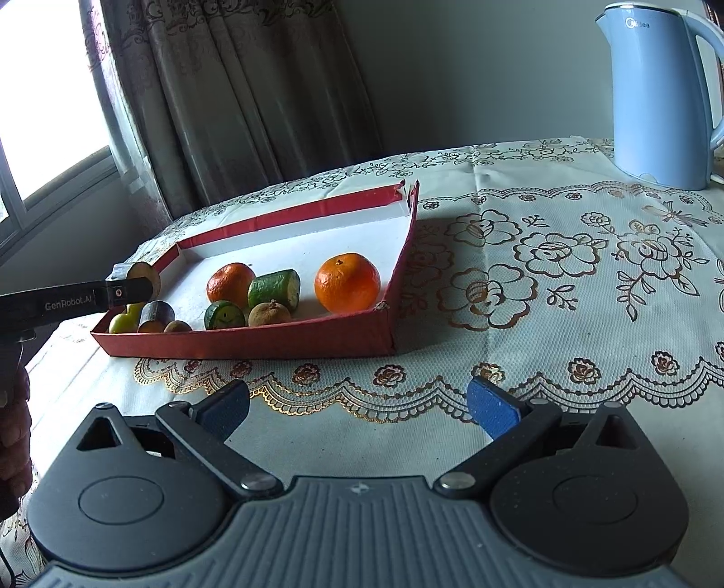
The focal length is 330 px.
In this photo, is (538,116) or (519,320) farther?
(538,116)

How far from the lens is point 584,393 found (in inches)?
5.25

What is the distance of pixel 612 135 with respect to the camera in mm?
676

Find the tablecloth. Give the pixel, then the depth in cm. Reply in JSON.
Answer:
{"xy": [543, 317], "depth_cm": 18.0}

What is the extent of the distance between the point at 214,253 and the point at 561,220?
39.6 cm

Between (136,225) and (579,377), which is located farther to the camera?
(136,225)

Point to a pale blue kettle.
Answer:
[656, 95]

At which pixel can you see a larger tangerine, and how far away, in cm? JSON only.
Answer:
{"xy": [347, 283], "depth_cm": 21.5}

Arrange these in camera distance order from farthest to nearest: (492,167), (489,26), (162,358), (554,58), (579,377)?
(489,26) > (554,58) > (492,167) > (162,358) > (579,377)

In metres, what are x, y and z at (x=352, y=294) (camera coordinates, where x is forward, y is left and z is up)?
(0.215, 0.004, 0.004)

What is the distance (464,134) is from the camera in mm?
1022

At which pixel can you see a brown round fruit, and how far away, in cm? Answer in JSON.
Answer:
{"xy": [269, 313], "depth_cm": 22.1}

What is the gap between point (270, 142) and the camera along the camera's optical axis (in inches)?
36.33

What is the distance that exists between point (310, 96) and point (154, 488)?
1266 mm

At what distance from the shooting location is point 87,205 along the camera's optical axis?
0.72m

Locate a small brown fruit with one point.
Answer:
[178,326]

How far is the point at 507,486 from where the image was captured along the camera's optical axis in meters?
0.05

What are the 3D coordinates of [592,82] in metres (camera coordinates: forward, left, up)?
(0.622, -0.652, 0.609)

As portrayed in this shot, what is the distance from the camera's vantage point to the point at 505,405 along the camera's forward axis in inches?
3.80

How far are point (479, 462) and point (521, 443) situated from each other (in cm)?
1.3

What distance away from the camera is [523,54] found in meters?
0.71

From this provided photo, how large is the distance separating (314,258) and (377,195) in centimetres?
9.1
